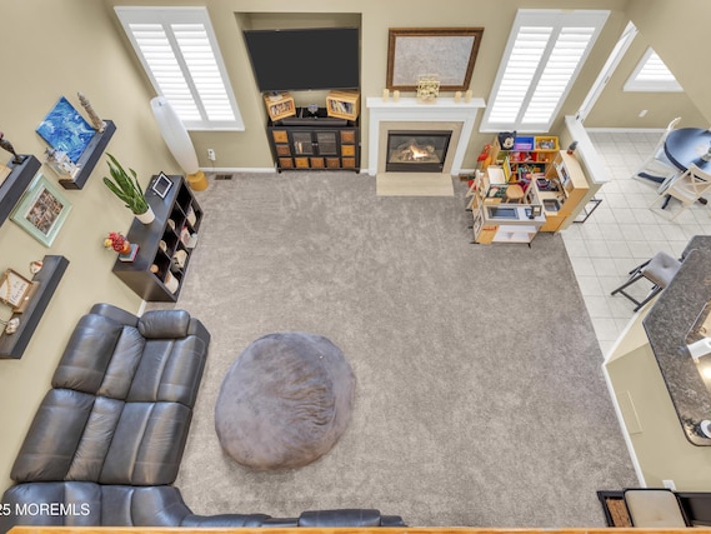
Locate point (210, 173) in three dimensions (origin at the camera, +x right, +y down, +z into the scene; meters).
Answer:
(-2.11, -1.37, 5.55)

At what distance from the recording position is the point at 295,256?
4697 millimetres

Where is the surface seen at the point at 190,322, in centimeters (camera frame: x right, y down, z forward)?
(-161, 54, 371)

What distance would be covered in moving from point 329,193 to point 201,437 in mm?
3324

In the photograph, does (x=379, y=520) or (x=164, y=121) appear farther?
(x=164, y=121)

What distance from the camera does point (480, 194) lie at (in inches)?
185

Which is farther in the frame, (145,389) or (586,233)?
(586,233)

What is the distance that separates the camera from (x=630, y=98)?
17.5ft

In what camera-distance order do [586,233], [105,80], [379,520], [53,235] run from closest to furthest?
[379,520] < [53,235] < [105,80] < [586,233]

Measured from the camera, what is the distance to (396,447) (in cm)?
349

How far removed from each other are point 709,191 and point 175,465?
23.1 ft

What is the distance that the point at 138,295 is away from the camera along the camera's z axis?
426 cm

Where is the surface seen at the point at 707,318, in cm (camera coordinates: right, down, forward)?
(283, 41, 294)

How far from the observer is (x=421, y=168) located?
5.36 metres

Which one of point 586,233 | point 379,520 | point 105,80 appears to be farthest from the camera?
point 586,233

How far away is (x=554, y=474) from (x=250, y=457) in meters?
2.71

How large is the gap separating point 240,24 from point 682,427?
5216 mm

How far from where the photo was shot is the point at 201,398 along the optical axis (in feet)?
12.4

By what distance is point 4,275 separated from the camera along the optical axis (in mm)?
2770

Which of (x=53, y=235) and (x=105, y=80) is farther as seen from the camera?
(x=105, y=80)

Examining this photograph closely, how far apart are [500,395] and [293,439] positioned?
206 cm

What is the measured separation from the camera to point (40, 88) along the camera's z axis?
315 cm

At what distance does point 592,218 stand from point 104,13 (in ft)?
19.8
